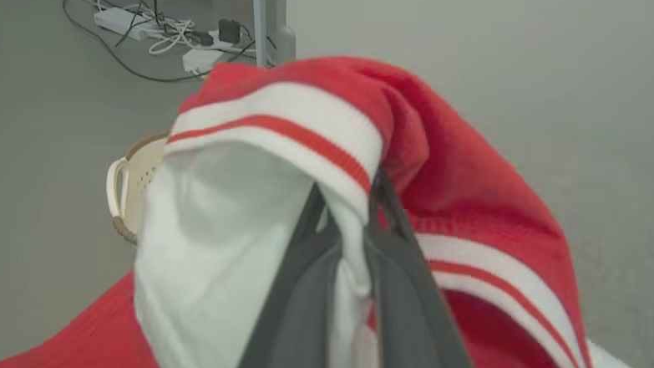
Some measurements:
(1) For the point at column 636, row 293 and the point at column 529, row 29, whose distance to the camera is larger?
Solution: The point at column 529, row 29.
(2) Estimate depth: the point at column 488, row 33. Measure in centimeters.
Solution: Approximately 57.2 centimeters.
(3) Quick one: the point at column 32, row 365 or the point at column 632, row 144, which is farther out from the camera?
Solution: The point at column 632, row 144.
